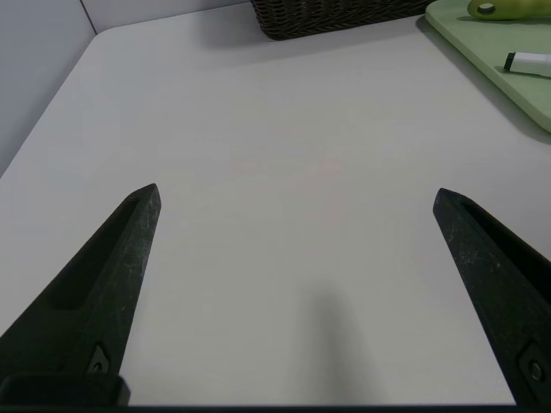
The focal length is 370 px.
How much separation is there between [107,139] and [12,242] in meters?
0.123

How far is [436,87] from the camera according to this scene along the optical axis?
0.321m

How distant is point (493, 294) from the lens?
9.0 cm

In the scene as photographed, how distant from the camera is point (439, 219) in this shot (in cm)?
11.9

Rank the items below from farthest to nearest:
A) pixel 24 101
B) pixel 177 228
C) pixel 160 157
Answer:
pixel 24 101, pixel 160 157, pixel 177 228

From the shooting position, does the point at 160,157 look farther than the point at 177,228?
Yes

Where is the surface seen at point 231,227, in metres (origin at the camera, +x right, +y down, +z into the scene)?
(-0.029, 0.014, 0.241)

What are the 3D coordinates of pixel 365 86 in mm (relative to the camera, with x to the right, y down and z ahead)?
(82, -109, 338)

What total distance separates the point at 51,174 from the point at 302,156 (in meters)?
0.216

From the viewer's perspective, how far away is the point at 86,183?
29.7 cm

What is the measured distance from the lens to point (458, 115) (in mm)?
288

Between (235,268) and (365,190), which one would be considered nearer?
(235,268)

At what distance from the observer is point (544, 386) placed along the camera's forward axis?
7.4 cm

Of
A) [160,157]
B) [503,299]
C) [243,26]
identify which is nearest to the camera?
[503,299]

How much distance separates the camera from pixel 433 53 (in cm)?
36.4

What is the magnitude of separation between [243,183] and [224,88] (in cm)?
15.1

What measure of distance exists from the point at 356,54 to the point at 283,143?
0.521ft

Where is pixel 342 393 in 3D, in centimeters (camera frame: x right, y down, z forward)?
(3.0, 8.2, 16.2)

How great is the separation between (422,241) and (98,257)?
0.584 ft

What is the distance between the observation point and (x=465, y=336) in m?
0.172

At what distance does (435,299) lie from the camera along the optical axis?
18.7 centimetres

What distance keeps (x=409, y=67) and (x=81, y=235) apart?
0.317 meters

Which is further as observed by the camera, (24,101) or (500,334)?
(24,101)
